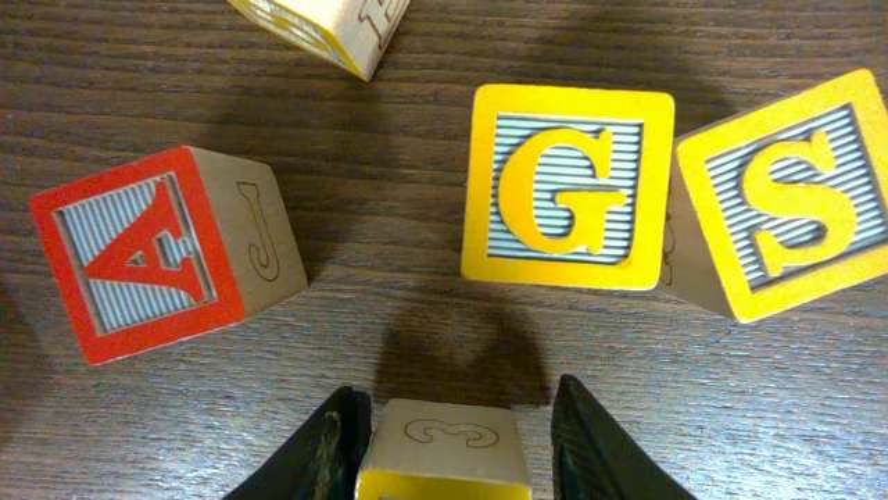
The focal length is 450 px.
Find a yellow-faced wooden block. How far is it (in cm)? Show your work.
Location: (779, 215)
Endpoints: (744, 114), (811, 299)
Apparent size = sqrt((811 - 744)^2 + (299 - 114)^2) = 197 px
Physical size ≈ 3.0 cm
Depth = focal length * physical size / apparent size = 450 * 3.0 / 197 = 6.9 cm
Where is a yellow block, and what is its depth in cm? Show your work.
Location: (446, 456)
Endpoints: (368, 450), (521, 450)
Apparent size = 521 - 368 = 153 px
Physical size ≈ 2.8 cm
Depth = focal length * physical size / apparent size = 450 * 2.8 / 153 = 8.2 cm
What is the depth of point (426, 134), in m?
0.100
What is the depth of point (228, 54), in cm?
10.1
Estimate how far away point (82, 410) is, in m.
0.110
